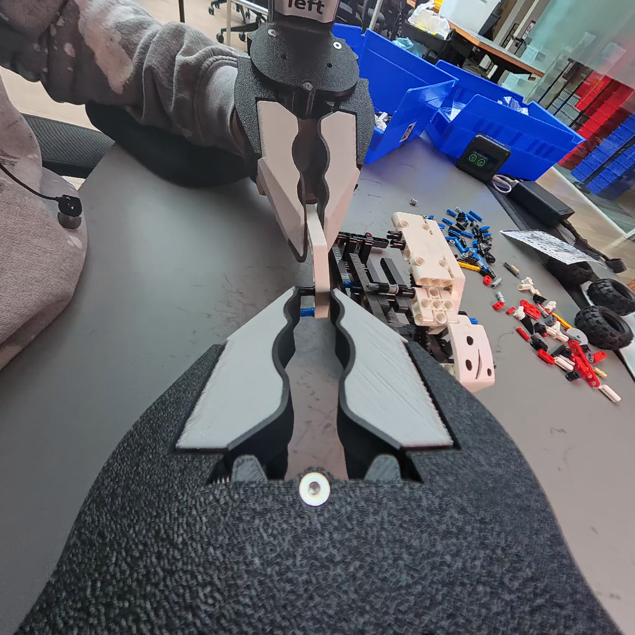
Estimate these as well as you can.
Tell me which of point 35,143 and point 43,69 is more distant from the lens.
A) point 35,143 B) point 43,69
B) point 43,69
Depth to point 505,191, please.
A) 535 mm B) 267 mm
A) 535 mm
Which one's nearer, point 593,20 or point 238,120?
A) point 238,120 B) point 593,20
A) point 238,120
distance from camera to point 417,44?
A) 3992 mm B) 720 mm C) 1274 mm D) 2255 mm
D) 2255 mm
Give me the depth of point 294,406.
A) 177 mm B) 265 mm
A) 177 mm
